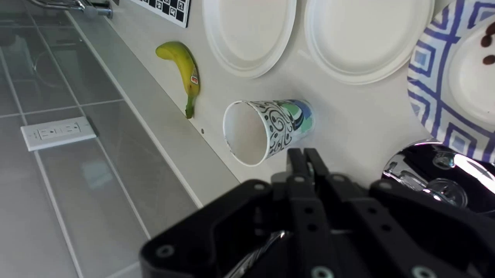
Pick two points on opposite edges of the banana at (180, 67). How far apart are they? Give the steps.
Physical span ≈ 14.1 cm
Endpoints: (168, 41), (195, 99)
Span in the image = √((195 - 168)² + (99 - 41)²) = 64 px
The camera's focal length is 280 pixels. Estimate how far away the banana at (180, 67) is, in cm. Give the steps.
Depth = focal length · physical span / span in the image = 280 · 14.1 / 64 = 61.7 cm
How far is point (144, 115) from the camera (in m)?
0.66
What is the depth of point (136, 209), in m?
0.49
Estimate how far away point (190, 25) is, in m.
0.59
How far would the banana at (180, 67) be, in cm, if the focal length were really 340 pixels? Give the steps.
Depth = focal length · physical span / span in the image = 340 · 14.1 / 64 = 74.9 cm
